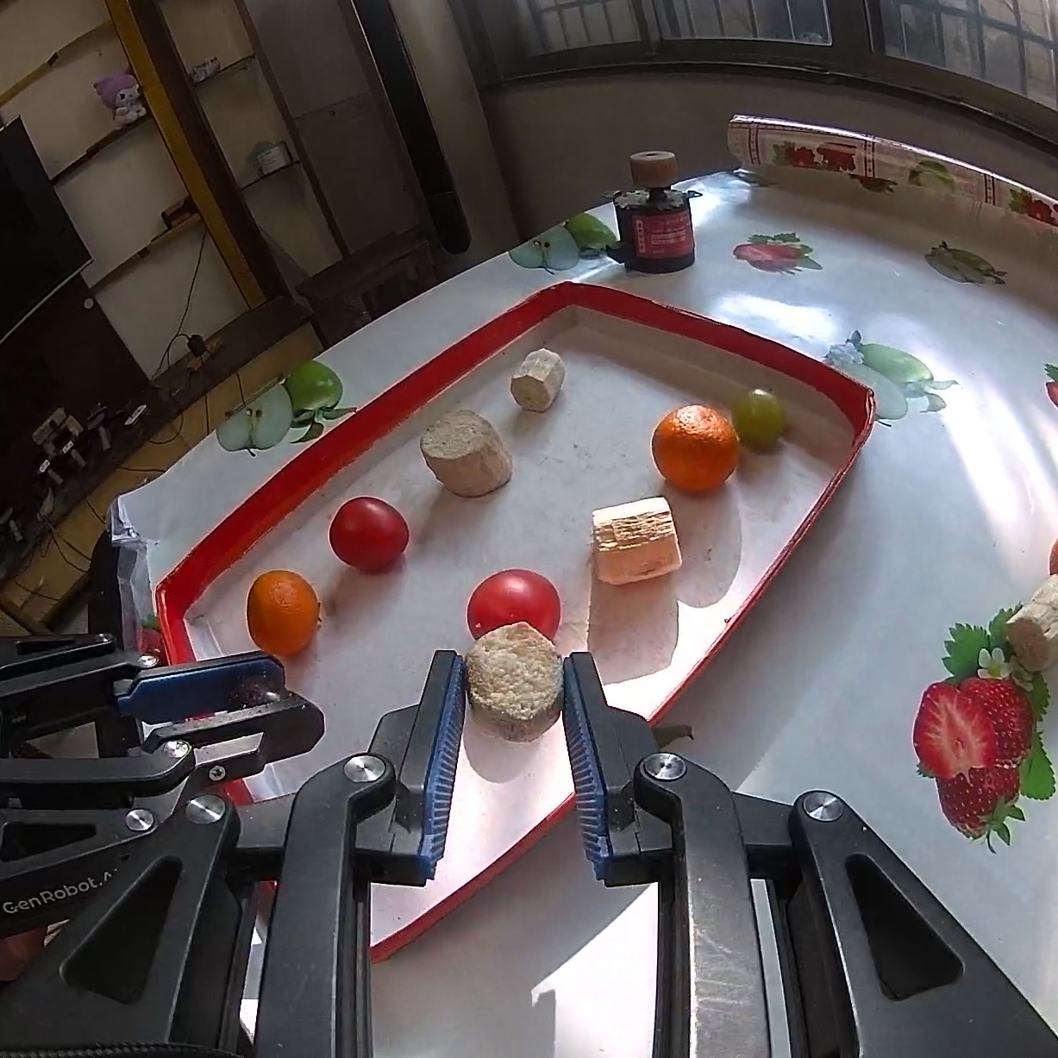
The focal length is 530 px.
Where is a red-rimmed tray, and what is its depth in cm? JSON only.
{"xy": [641, 359], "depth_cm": 28.2}
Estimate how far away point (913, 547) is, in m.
0.173
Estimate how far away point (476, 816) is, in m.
0.156
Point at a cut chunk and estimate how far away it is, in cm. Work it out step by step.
Position in the image: (635, 538)
Edge pixels: (594, 550), (676, 532)
Apparent size = √((676 - 594)² + (550 - 532)²) = 84 px
True size ≈ 3.0 cm
Distance from the camera = focal length · true size / apparent size = 530 · 3.0 / 84 = 18.9 cm
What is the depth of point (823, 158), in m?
0.346
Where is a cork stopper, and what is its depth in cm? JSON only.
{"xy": [650, 168], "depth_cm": 29.6}
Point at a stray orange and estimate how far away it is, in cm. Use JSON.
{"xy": [281, 604], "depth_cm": 19.5}
